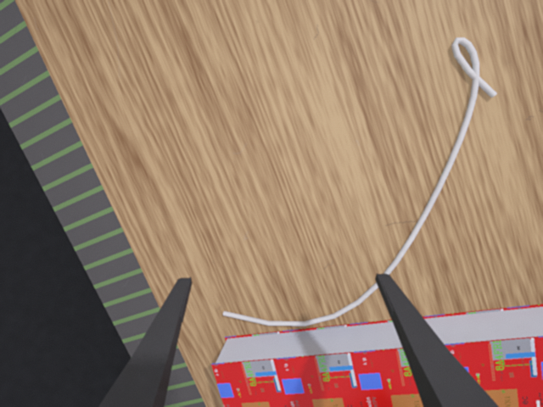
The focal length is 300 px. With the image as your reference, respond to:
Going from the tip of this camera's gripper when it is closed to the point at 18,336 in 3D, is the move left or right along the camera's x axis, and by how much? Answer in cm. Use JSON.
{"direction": "left", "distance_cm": 38.8}

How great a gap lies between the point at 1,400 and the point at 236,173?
485 mm

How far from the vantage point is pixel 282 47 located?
194mm

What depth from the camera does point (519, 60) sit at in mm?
173

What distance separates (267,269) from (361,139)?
117 mm

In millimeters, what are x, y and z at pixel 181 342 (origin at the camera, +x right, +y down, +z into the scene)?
(-79, 122, 257)

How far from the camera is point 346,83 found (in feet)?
0.629

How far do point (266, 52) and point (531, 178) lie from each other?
0.187m

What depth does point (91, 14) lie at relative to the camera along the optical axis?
21.0 cm

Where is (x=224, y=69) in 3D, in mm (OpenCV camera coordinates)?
(-32, -92, 203)

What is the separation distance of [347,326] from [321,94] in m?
0.171

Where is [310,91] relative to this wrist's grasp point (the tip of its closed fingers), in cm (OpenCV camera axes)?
(1.9, -11.1, 5.2)

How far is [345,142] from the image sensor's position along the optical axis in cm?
19.9

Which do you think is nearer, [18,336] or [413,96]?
[413,96]

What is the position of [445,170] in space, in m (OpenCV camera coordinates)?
(0.112, -0.022, 0.190)

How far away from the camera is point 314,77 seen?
19.4 cm

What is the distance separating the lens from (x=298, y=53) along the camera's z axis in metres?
0.193

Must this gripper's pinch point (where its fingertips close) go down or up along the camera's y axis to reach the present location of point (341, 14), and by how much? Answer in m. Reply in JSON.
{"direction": "up", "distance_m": 0.154}

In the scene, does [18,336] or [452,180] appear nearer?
[452,180]

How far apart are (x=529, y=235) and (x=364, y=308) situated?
118mm

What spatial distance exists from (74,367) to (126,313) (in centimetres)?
36.8

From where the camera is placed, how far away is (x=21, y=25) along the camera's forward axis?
22.1 cm

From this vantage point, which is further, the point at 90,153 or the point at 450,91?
the point at 90,153

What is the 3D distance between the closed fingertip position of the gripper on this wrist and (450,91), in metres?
0.153

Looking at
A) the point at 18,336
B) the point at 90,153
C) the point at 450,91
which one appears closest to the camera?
the point at 450,91

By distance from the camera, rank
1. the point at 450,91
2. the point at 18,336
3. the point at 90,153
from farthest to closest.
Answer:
the point at 18,336, the point at 90,153, the point at 450,91

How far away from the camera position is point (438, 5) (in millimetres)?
174
